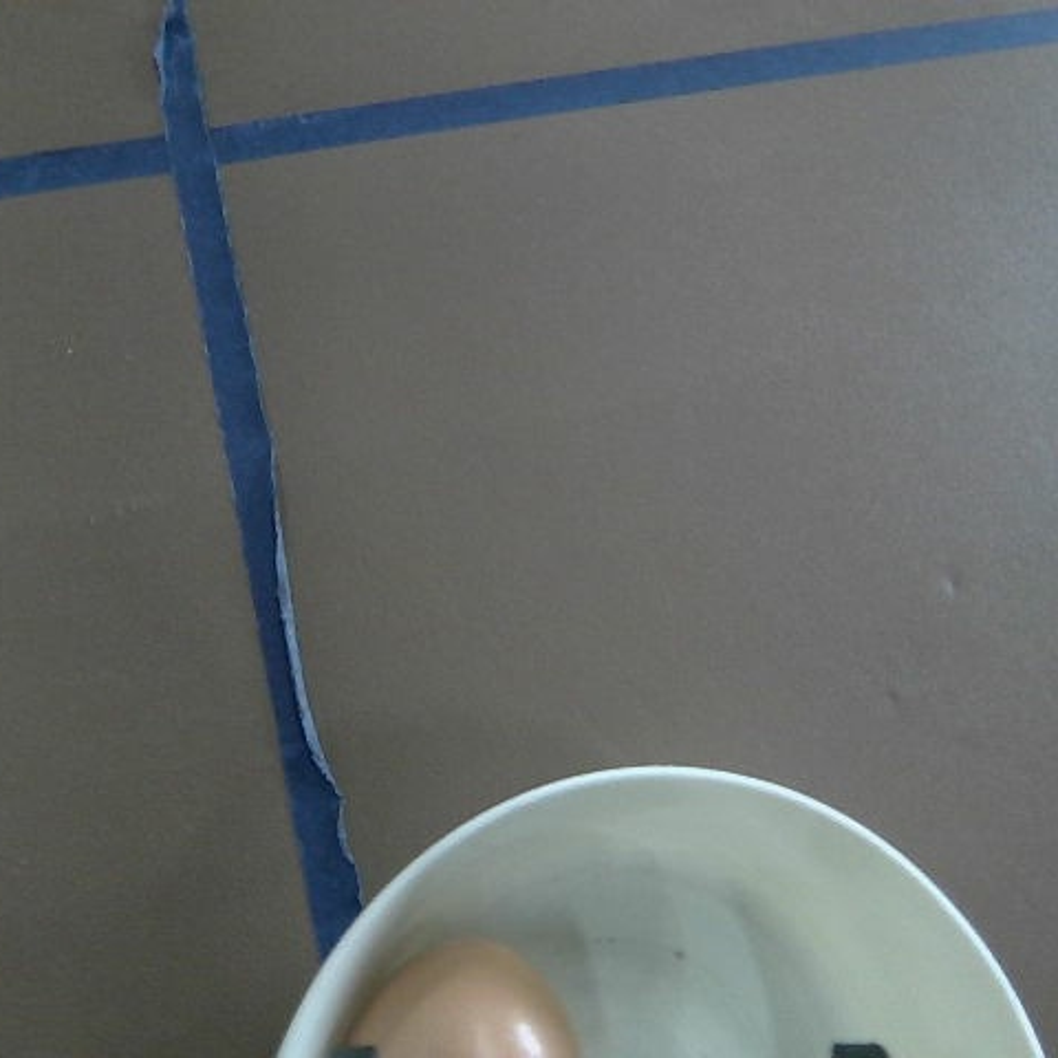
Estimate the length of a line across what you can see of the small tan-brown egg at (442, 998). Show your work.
Real size ≈ 3.1 cm
Edge pixels: (373, 998), (554, 998)
Size in pixels = 554 - 373 = 181 px
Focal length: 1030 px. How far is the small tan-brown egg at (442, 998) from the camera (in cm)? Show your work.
Depth = focal length * real size / size in pixels = 1030 * 3.1 / 181 = 17.6 cm
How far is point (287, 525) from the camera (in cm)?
21.4
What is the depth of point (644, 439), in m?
0.227
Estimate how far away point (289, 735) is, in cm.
20.3
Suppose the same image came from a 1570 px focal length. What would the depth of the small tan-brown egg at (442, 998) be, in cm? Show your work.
Depth = focal length * real size / size in pixels = 1570 * 3.1 / 181 = 26.9 cm
